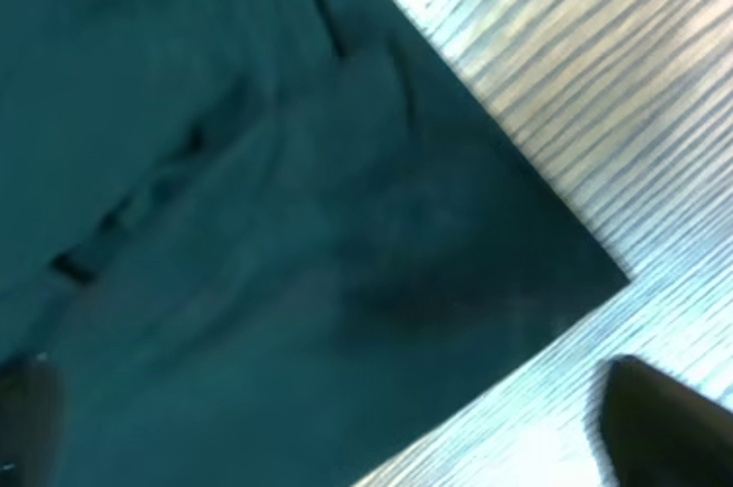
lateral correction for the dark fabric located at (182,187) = left
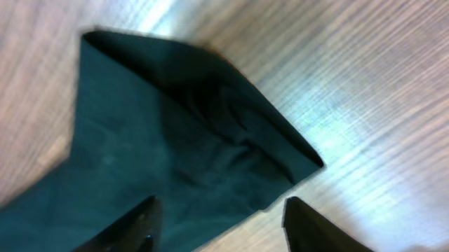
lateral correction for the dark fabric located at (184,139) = left
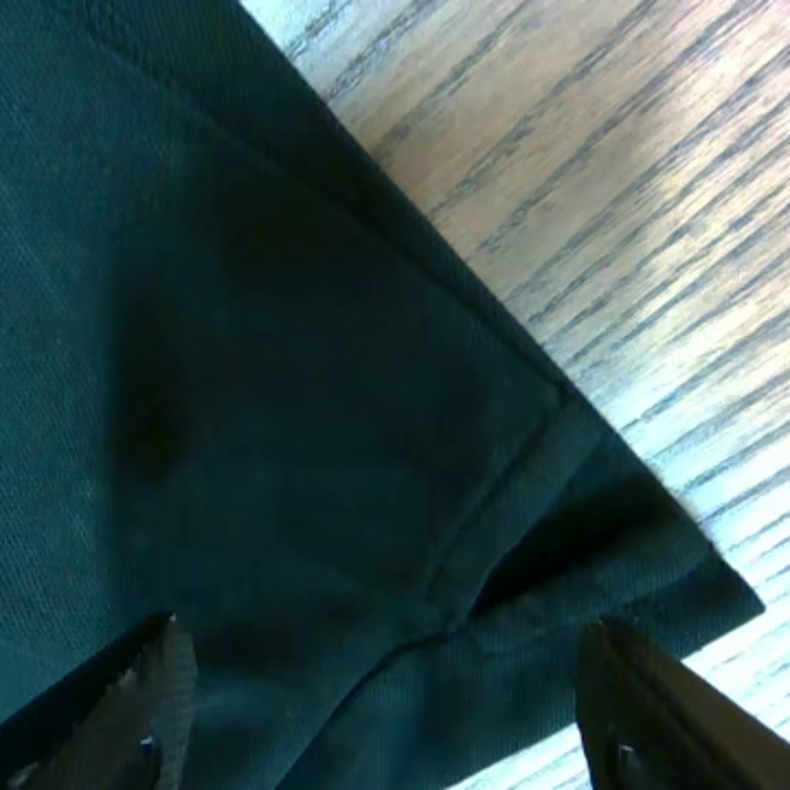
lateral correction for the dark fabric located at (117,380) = left
